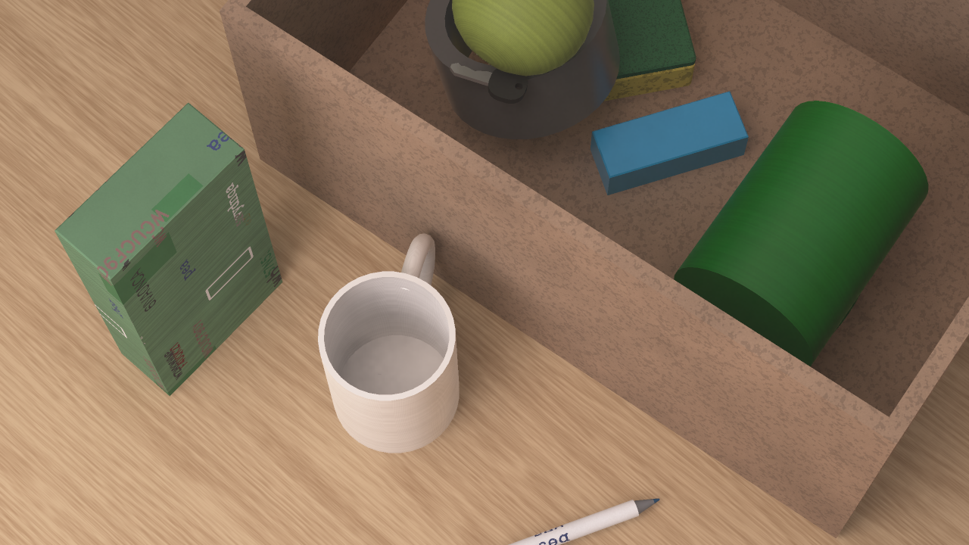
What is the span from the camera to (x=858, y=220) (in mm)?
976

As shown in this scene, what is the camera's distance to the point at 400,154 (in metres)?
0.959

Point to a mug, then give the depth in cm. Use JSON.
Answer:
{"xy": [808, 227], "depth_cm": 96.8}

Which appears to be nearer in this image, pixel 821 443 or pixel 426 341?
pixel 821 443

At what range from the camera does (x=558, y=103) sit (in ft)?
3.377

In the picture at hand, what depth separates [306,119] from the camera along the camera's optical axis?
1.003 m

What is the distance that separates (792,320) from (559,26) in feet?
0.600

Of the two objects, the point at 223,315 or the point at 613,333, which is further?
the point at 223,315

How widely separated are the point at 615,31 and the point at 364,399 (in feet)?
0.893

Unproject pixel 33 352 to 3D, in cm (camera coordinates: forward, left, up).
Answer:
(106.8, 24.5, -4.3)

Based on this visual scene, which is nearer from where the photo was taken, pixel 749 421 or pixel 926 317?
pixel 749 421

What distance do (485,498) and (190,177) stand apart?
0.245 metres

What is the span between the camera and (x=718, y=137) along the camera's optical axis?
1081mm

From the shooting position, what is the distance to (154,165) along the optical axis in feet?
3.013

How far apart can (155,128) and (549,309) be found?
0.871ft

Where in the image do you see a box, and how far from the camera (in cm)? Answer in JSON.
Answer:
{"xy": [175, 248], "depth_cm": 93.4}

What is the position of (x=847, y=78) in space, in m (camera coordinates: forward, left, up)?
(1.122, -0.207, 0.111)

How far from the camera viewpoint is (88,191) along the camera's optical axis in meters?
1.103

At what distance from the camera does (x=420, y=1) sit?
114.3 centimetres
